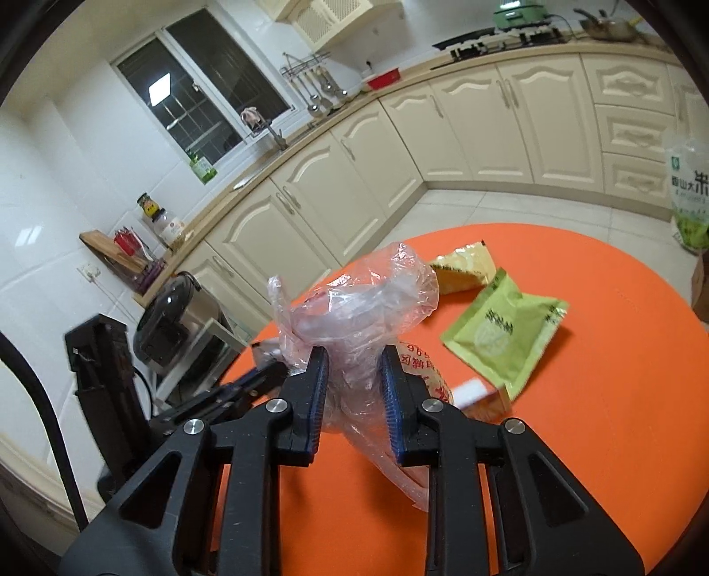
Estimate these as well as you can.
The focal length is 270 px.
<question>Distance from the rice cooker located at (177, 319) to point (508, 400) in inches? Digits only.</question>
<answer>28.5</answer>
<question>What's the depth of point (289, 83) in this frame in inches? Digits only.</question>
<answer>63.9</answer>
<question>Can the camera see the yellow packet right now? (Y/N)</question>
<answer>Y</answer>
